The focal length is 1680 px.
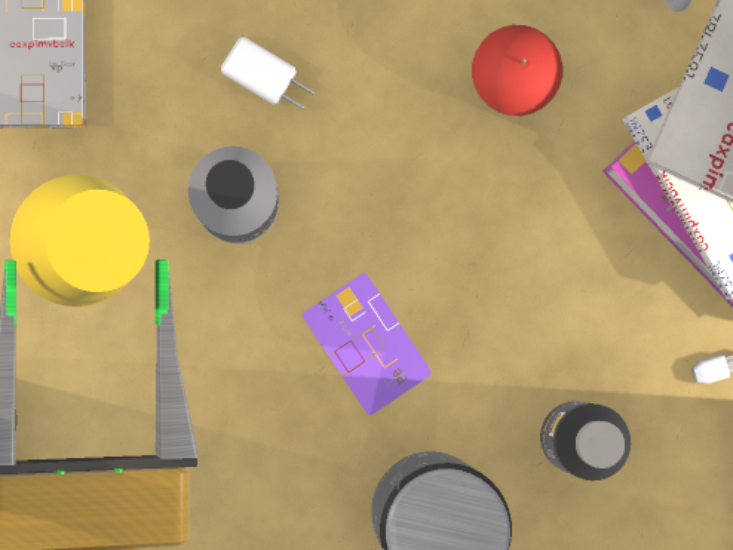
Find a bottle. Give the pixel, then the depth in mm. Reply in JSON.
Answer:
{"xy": [585, 439], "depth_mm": 1078}

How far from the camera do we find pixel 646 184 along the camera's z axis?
115.9 centimetres

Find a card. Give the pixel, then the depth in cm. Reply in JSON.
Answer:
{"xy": [367, 344], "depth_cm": 117.8}

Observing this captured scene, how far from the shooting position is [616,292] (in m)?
1.19

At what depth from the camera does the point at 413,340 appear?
1.18 metres

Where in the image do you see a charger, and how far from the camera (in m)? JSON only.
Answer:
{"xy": [260, 71], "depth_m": 1.169}

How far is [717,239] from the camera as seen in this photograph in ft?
3.75

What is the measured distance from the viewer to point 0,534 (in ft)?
3.22

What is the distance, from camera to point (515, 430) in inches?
46.46

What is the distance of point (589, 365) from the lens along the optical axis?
1.18 m
